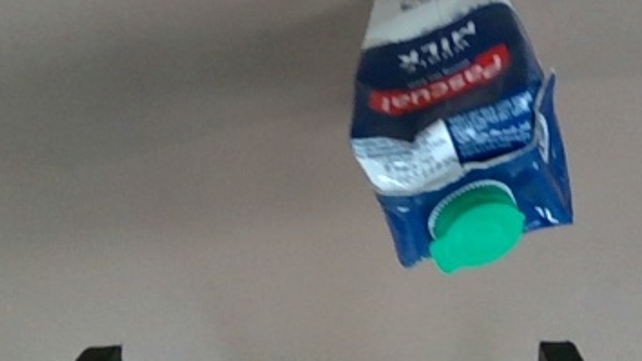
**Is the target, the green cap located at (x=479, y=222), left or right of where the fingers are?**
Right

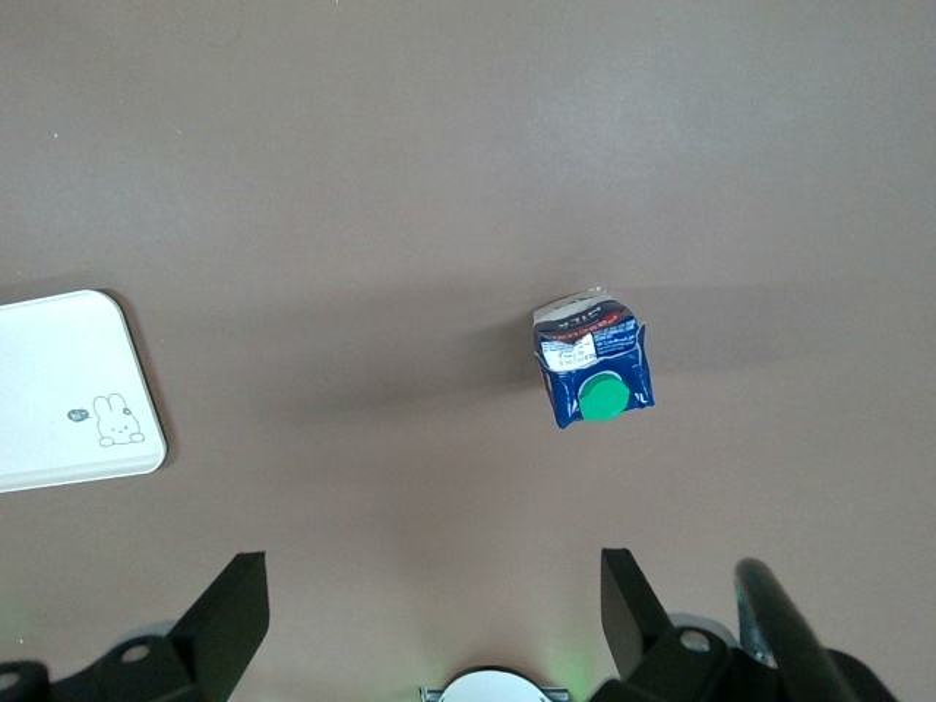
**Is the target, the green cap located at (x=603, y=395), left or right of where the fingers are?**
Right

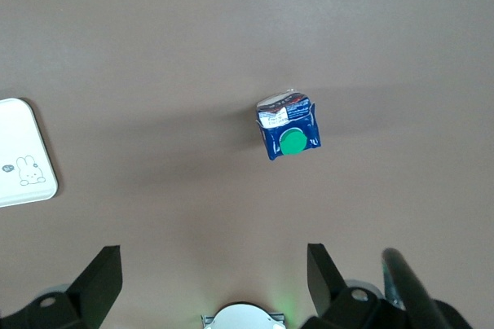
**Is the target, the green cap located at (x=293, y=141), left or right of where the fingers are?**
Right

